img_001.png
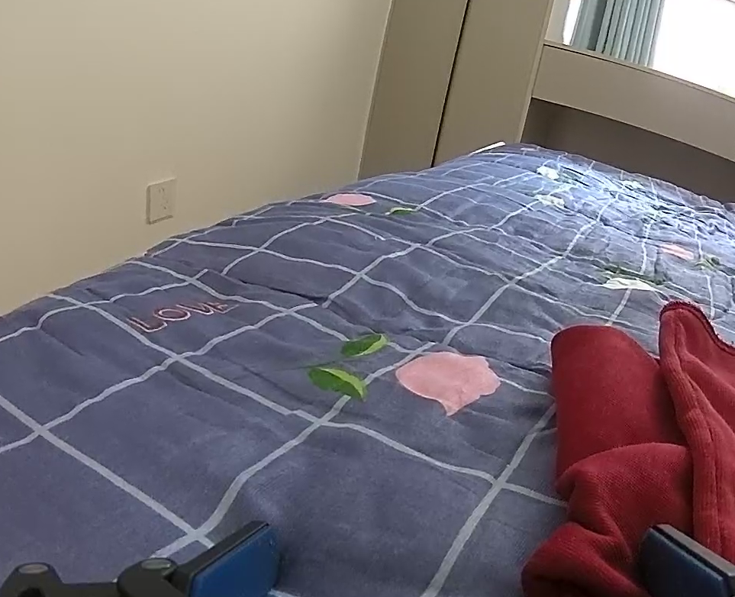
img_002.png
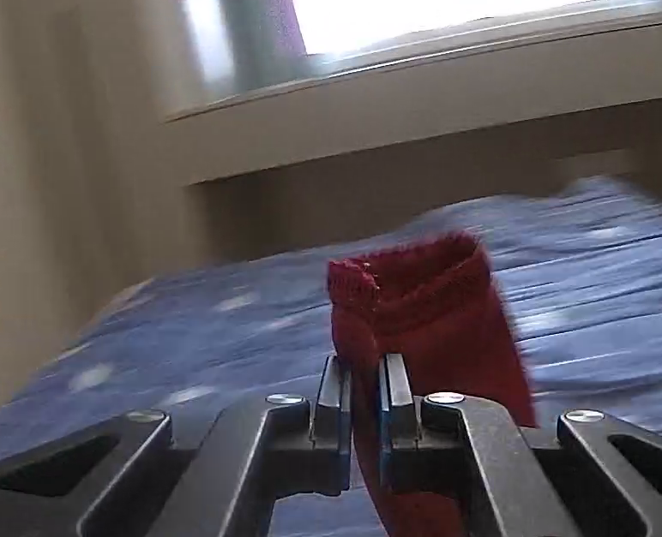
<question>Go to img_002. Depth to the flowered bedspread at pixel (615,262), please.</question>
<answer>about 28.7 in</answer>
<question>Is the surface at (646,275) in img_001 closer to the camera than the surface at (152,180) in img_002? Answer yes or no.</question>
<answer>yes</answer>
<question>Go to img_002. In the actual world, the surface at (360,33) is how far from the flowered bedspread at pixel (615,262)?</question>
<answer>about 60.0 in</answer>
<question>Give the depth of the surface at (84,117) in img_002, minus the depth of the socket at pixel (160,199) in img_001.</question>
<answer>20.5 in</answer>
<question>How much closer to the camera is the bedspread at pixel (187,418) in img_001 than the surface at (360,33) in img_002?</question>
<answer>72.4 in</answer>
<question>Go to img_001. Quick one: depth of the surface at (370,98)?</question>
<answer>about 75.3 in</answer>
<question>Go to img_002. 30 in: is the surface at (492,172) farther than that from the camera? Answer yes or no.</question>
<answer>yes</answer>
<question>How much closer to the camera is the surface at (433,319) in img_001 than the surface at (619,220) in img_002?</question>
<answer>22.3 in</answer>
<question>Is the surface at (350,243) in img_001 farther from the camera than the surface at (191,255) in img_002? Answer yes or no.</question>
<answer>no</answer>
